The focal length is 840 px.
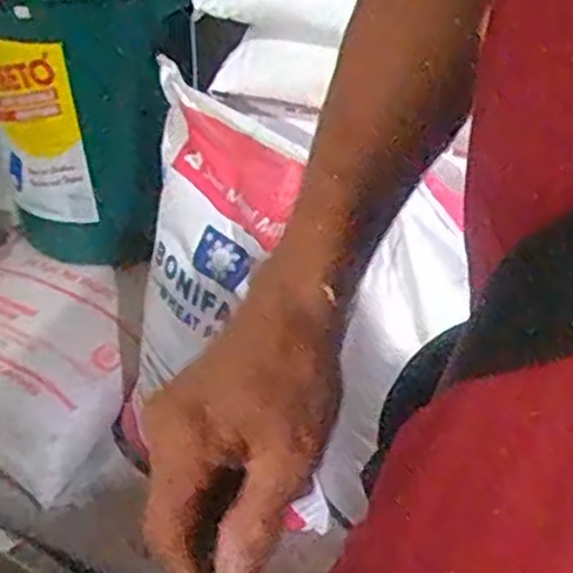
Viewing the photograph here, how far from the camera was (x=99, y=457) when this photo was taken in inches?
54.77

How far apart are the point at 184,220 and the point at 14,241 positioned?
571 mm

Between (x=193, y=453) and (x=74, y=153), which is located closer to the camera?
(x=193, y=453)

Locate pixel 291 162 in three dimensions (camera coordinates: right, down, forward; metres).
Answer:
(0.007, -0.173, 1.170)

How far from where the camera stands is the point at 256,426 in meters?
0.339

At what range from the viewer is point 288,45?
1.204 metres

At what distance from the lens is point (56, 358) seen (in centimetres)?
147.8

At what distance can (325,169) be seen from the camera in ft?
1.273

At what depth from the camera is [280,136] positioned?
48.45 inches

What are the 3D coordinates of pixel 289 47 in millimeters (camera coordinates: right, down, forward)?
(4, -346, 1208)

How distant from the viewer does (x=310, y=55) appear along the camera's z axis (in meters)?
1.213

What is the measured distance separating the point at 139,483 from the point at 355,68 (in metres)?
1.109

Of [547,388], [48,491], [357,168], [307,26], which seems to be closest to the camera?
[547,388]

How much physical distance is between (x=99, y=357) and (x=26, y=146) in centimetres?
38.8

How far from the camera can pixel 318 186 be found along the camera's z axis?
38.7 centimetres

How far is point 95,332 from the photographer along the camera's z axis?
1500 mm

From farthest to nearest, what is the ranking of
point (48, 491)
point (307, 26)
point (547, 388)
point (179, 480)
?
point (48, 491) → point (307, 26) → point (179, 480) → point (547, 388)

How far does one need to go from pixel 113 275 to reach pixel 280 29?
60.3 centimetres

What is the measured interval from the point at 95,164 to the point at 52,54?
192mm

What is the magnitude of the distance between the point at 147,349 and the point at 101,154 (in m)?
0.341

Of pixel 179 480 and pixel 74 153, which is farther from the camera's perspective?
pixel 74 153

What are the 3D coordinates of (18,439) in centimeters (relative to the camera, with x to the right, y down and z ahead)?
(-44.8, 25.6, 139.0)
